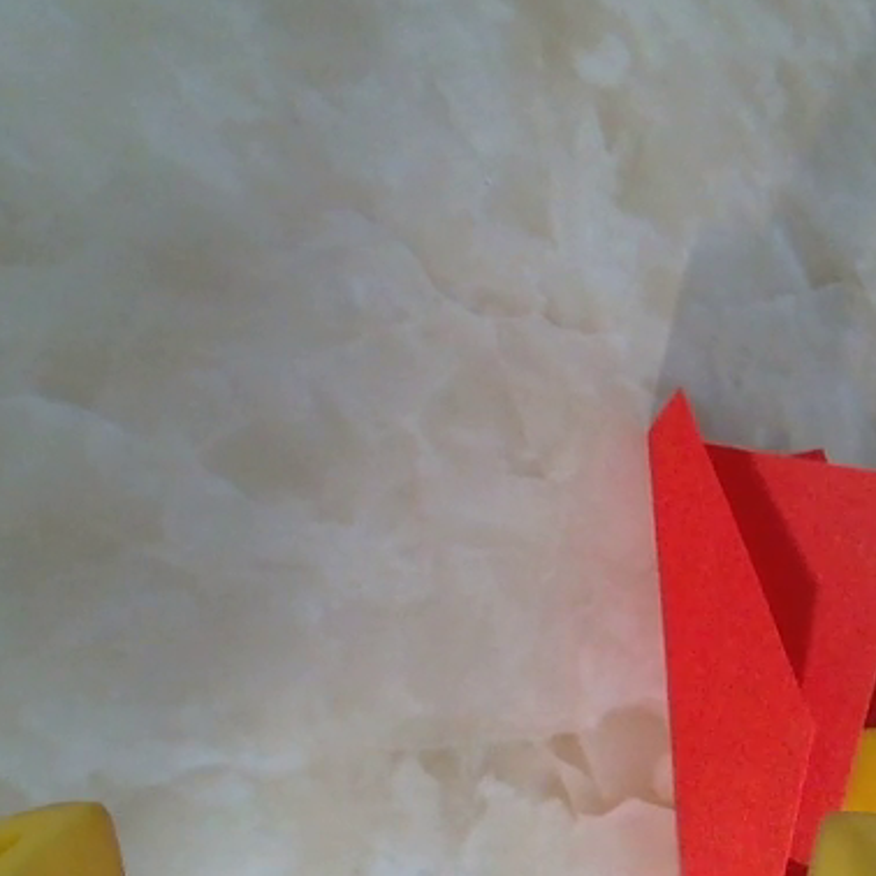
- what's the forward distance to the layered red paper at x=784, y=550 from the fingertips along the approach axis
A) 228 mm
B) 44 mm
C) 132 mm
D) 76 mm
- C
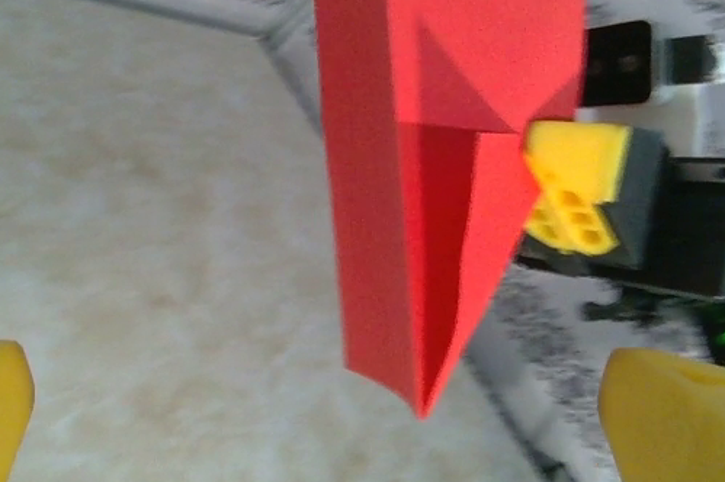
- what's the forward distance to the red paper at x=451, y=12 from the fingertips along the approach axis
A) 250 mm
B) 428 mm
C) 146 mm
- C
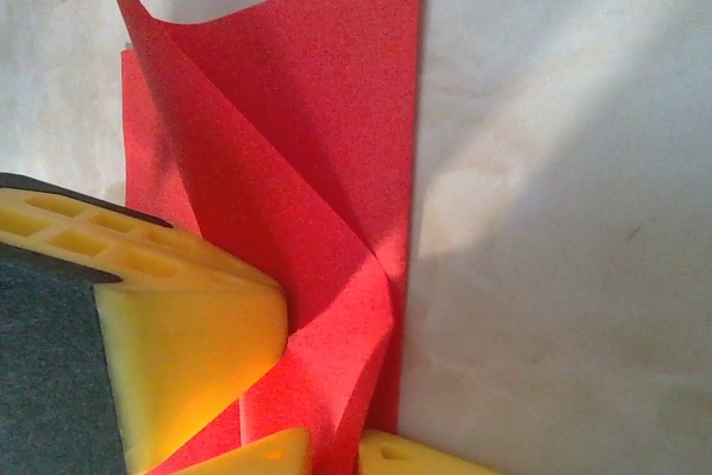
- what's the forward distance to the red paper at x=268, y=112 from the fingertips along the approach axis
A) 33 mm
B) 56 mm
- A
